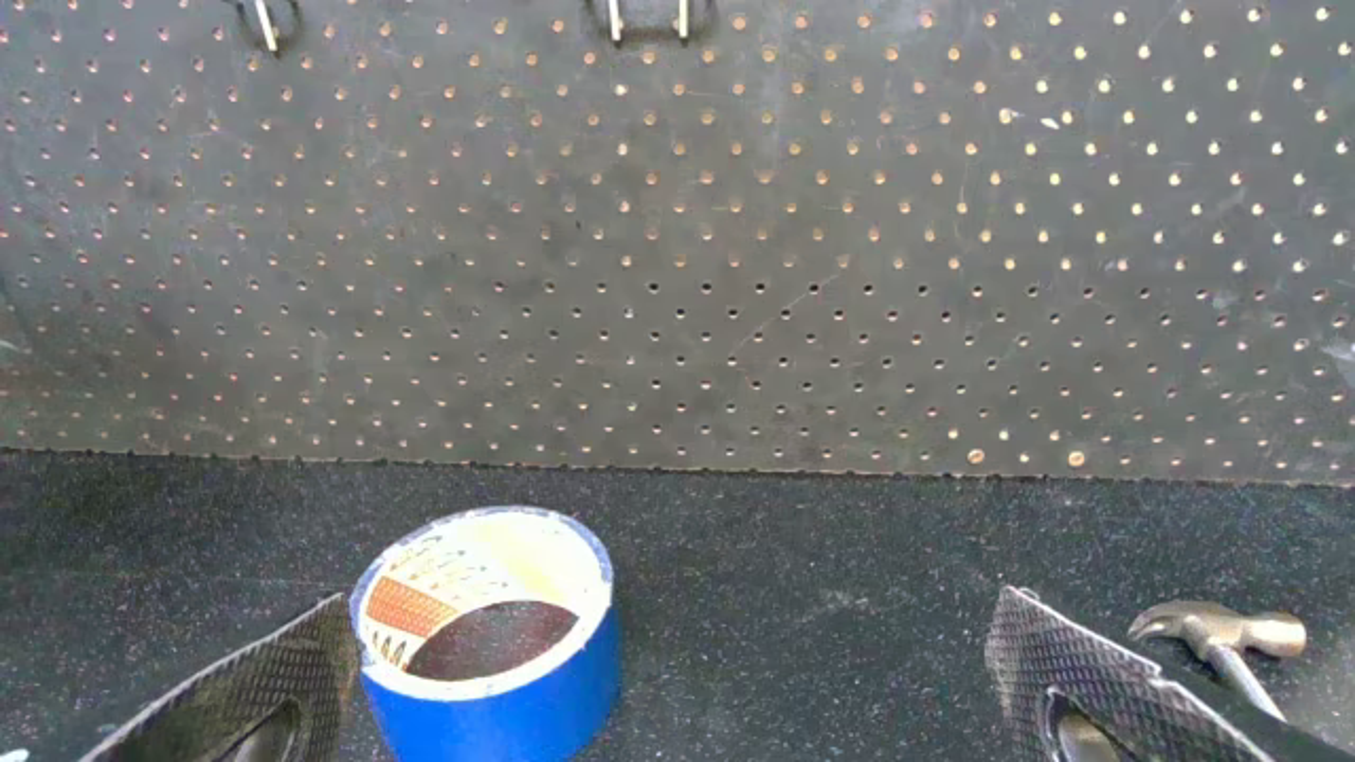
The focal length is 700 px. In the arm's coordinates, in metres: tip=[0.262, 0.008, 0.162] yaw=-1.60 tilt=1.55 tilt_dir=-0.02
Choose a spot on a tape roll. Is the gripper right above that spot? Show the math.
Tape roll: at (488, 631)
Where the gripper would land: below the picture
Offset right in the picture: about -0.083 m
Offset up in the picture: about 0.128 m
Picture right, in the arm's axes = (cos(yaw), sin(yaw)) = (cos(-1.60), sin(-1.60)) = (-0.029, -1.000)
Picture up, in the arm's axes = (-sin(yaw), cos(yaw)) = (1.000, -0.029)
Move = offset right * picture right + offset up * picture up = -0.083 * (-0.029, -1.000) + 0.128 * (1.000, -0.029) = (0.130, 0.079) m
Goal = tip + move = (0.262, 0.008) + (0.130, 0.079) = (0.392, 0.087) m
Distance to move = sqrt(0.130^2 + 0.079^2) = 0.152 m
Lined up (within 0.02 m)? 0.152 >= 0.02, so no
